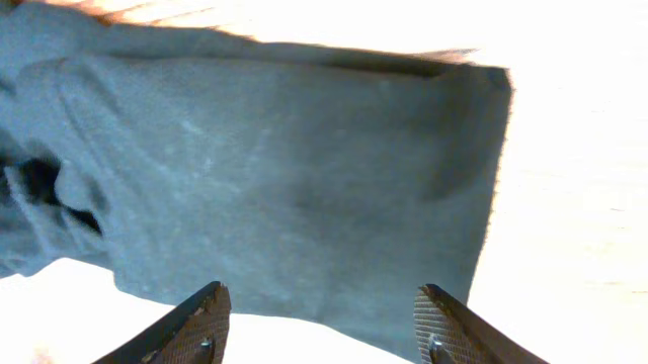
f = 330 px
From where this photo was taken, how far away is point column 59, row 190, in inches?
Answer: Approximately 7.3in
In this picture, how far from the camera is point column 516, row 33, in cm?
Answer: Approximately 12.7cm
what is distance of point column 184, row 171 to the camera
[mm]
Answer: Approximately 156mm
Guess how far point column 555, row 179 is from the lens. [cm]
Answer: Approximately 14.4cm
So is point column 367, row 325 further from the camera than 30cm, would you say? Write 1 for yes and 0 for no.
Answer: 0
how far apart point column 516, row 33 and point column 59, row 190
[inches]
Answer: Approximately 9.5in
